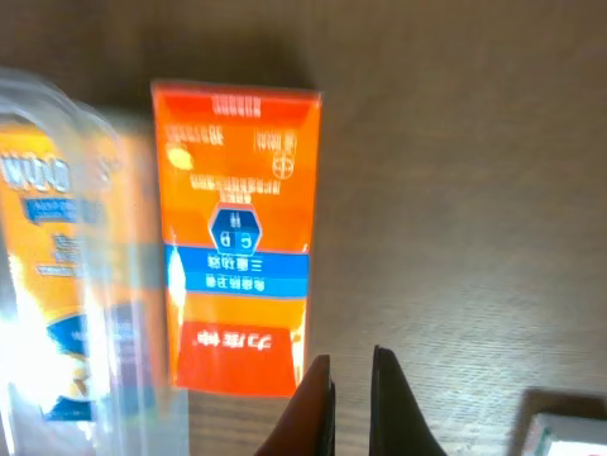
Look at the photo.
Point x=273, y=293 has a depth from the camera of 19.1 cm.
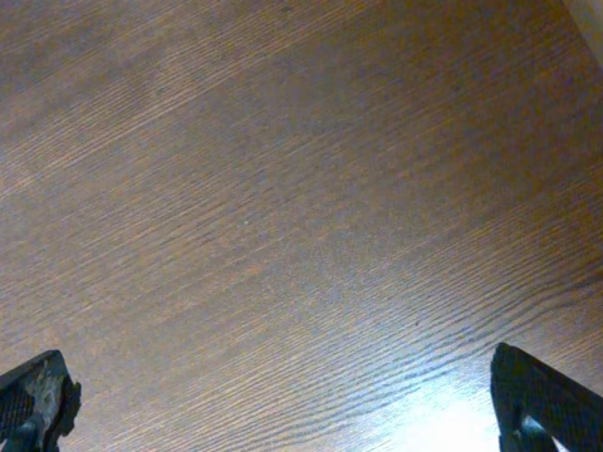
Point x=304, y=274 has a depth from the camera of 30.9 cm.
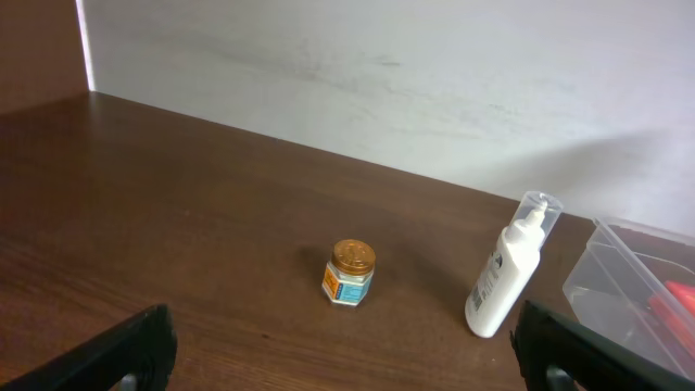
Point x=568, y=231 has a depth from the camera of 54.9 cm.
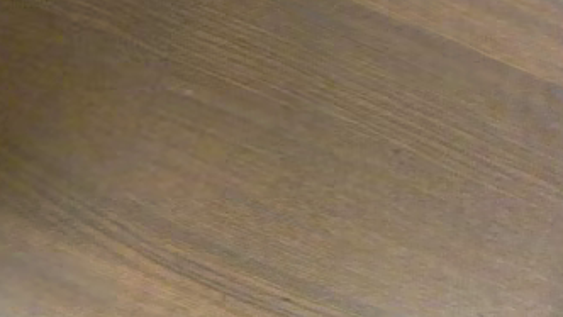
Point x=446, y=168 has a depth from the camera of 47.4 cm.
